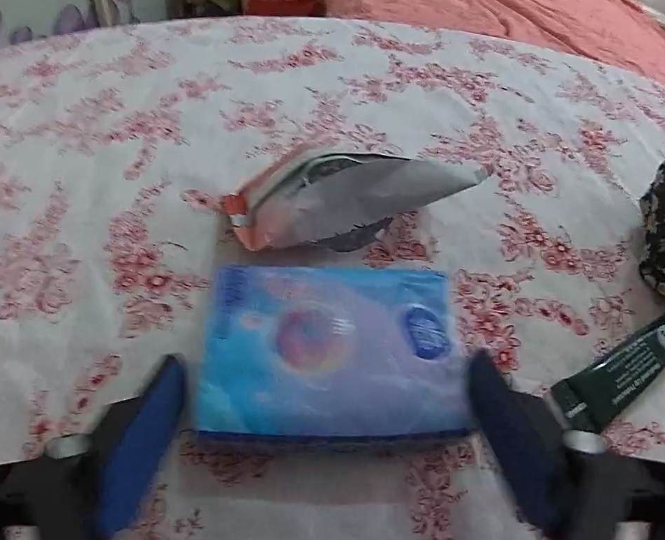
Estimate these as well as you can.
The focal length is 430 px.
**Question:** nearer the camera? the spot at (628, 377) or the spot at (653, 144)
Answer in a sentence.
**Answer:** Measured from the camera, the closer of the spot at (628, 377) and the spot at (653, 144) is the spot at (628, 377).

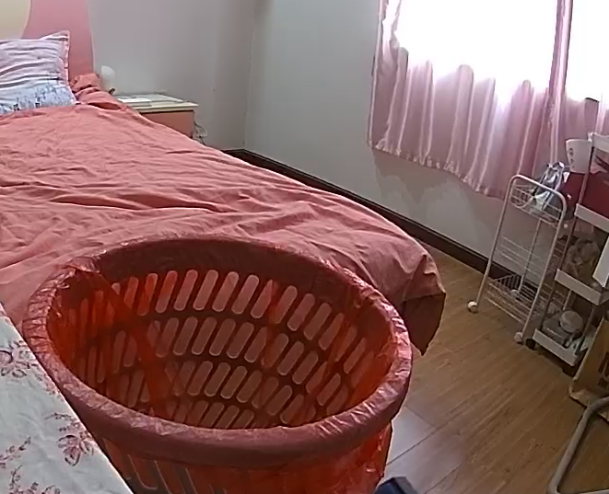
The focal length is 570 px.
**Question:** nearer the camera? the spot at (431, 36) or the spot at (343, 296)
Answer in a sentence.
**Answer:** Measured from the camera, the closer of the spot at (431, 36) and the spot at (343, 296) is the spot at (343, 296).

